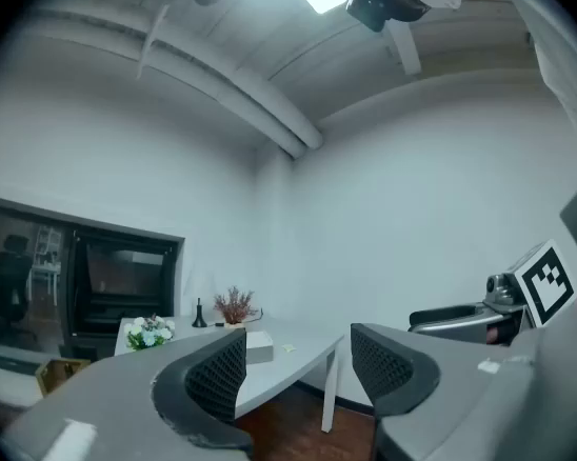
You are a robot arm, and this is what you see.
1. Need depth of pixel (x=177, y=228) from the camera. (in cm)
about 108cm
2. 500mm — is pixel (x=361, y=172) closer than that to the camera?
no
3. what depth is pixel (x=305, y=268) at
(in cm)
about 128cm
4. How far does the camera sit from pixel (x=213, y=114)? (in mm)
about 1303mm
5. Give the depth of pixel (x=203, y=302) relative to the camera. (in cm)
about 110cm
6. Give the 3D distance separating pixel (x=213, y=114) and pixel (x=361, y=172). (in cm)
about 147cm
